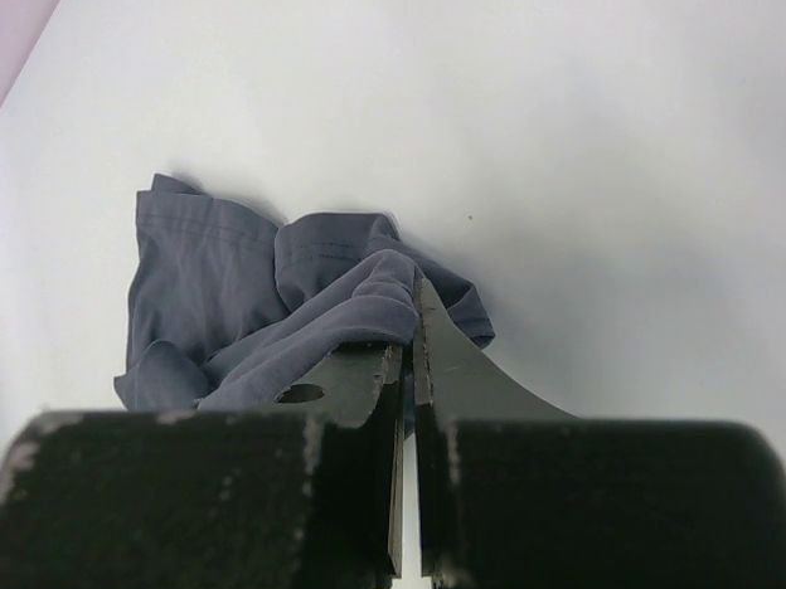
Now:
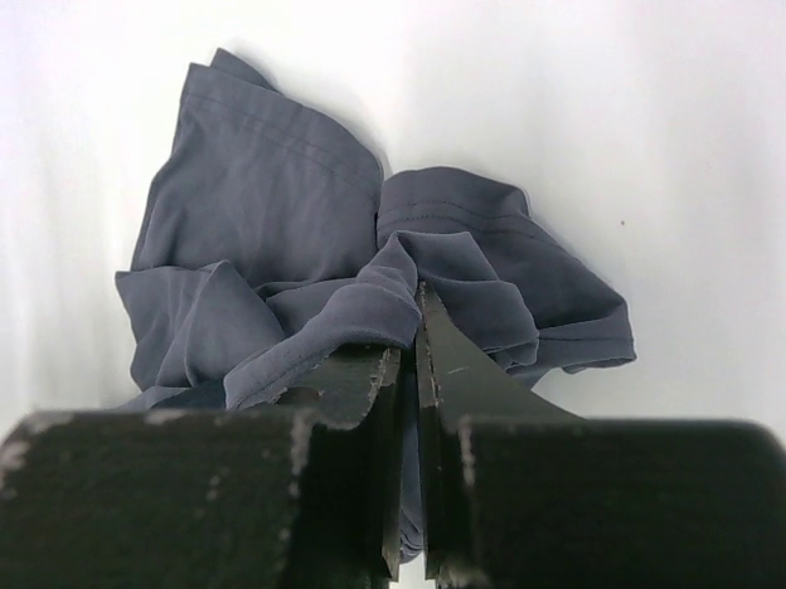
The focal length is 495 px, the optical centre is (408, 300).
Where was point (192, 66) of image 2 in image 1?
[138, 193]
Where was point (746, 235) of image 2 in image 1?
[560, 191]
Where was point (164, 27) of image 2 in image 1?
[117, 171]
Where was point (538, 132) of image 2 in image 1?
[385, 160]
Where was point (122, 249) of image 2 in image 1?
[114, 357]
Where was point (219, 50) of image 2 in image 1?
[156, 175]
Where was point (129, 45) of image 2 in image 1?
[96, 194]
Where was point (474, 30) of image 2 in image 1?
[323, 96]
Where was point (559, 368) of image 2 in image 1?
hidden
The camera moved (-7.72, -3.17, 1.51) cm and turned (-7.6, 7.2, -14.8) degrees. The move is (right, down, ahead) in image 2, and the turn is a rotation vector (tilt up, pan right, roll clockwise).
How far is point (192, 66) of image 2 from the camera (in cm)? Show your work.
Same point in image 1: (138, 193)
Lens distortion: small
Without the rotation = (138, 193) rotated by (7.6, -7.2, 14.8) degrees = (86, 26)
Shift in x = 86 - 192 = -106 px
Pixels from centre = 86 - 408 = -322 px
Depth = (focal length · move right - pixels from centre · move ahead) / shift = (495 · (-7.72) - (-322) · 1.51) / (-106) = (-3821.4 - (-486.22)) / (-106) = -3335.18 / (-106) = 31.5 cm
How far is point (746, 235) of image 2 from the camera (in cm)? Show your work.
Same point in image 1: (560, 191)
Lens distortion: small
Without the rotation = (560, 191) rotated by (7.6, -7.2, 14.8) degrees = (529, 161)
Shift in x = 529 - 746 = -217 px
Pixels from centre = 529 - 408 = 121 px
Depth = (focal length · move right - pixels from centre · move ahead) / shift = (495 · (-7.72) - 121 · 1.51) / (-217) = (-3821.4 - 182.71) / (-217) = -4004.11 / (-217) = 18.5 cm
